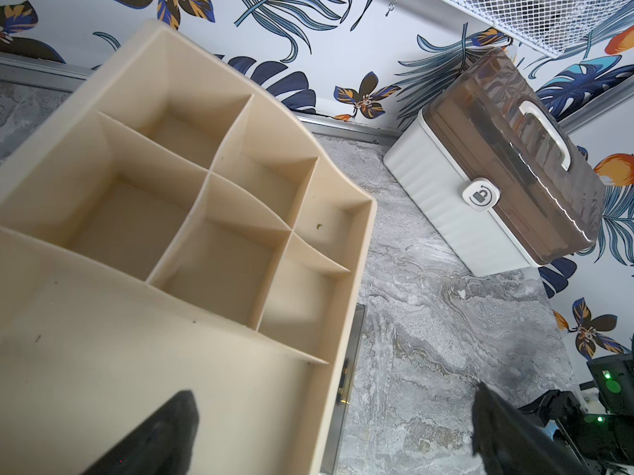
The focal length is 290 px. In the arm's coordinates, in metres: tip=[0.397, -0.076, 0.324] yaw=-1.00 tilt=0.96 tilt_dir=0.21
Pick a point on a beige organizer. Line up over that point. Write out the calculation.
Beige organizer: pixel (82, 263)
Where the gripper would land: (271, 394)
Gap right in the picture ≈ -0.088 m
Gap up in the picture ≈ 0.047 m
Picture right, in the arm's axes = (cos(yaw), sin(yaw)) = (cos(-1.00), sin(-1.00)) = (0.540, -0.841)
Picture up, in the arm's axes = (-sin(yaw), cos(yaw)) = (0.841, 0.540)
Move = gap right · picture right + gap up · picture up = -0.088 · (0.540, -0.841) + 0.047 · (0.841, 0.540) = (-0.008, 0.099) m
Target = tip + move = (0.397, -0.076) + (-0.008, 0.099) = (0.389, 0.023) m
Distance to move = √((-0.008)² + 0.099²) = 0.099 m
Lined up already (within 0.02 m)? 0.099 ≥ 0.02, so no
